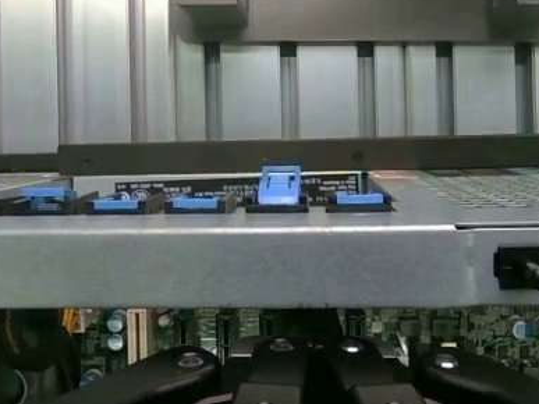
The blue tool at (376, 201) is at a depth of 5.3 inches.
